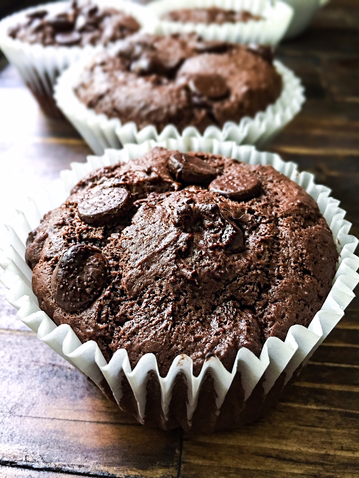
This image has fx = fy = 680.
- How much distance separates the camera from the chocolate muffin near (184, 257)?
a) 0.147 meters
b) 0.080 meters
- a
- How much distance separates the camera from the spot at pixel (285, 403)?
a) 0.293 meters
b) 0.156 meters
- b
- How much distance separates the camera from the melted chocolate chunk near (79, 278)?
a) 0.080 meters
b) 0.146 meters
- b
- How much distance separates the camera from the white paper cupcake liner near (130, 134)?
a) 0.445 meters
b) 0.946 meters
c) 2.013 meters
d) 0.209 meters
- d
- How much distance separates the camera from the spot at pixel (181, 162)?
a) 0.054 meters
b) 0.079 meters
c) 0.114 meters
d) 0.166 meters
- d
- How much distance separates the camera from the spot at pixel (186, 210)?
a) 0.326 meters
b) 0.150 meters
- b
